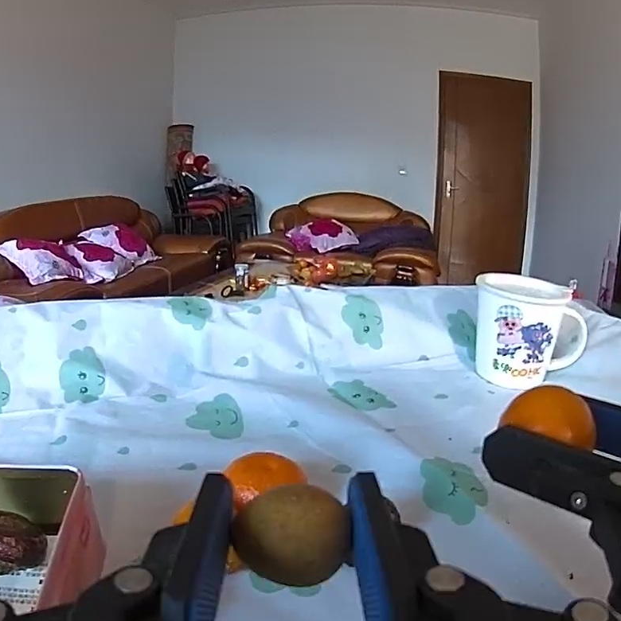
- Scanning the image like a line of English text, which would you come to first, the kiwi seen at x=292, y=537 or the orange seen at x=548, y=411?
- the kiwi
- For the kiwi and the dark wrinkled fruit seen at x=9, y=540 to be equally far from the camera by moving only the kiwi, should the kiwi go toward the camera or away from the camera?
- away from the camera
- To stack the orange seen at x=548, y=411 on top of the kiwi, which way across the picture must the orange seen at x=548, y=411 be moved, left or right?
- left
